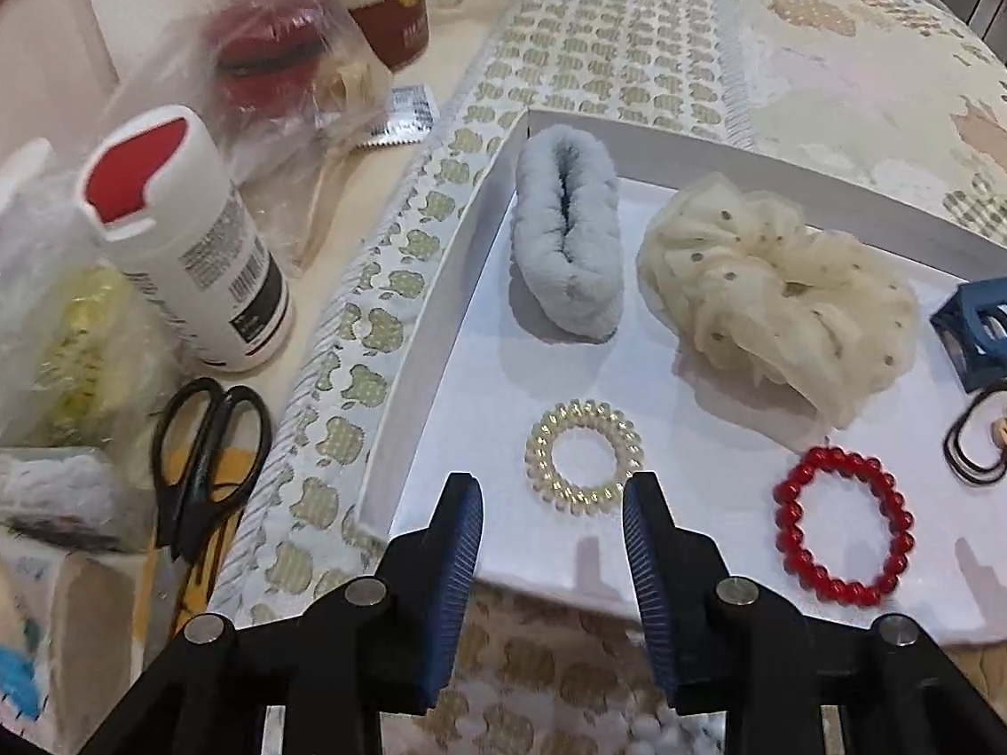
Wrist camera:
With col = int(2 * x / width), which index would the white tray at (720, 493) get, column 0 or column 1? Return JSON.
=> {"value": "column 1"}
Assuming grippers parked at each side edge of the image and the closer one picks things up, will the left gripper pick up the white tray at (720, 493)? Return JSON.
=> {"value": "no"}
